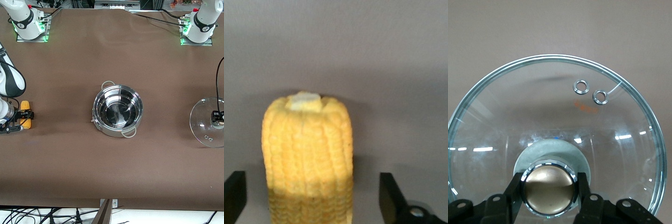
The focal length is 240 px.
[request] From the wrist camera's point of view, how high or low is the corn at pixel (x=307, y=159) relative to the gripper's aim? A rough figure will do.
[reply] up by 3 centimeters
[request] i need the depth for the corn at pixel (x=307, y=159)
A rough figure will do.
[reply] around 12 centimeters
